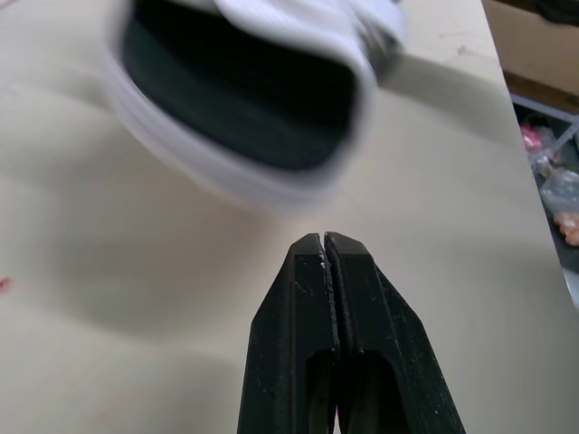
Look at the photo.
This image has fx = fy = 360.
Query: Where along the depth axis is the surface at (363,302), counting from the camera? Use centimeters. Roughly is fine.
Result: 6 cm.
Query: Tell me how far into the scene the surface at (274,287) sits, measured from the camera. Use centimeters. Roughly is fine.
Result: 8 cm.
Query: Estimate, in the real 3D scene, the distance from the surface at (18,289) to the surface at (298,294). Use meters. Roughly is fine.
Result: 0.15 m.
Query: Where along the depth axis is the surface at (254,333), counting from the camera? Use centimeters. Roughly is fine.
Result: 7 cm.
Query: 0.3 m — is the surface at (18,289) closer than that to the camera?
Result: Yep.
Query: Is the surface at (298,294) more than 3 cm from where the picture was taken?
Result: Yep.
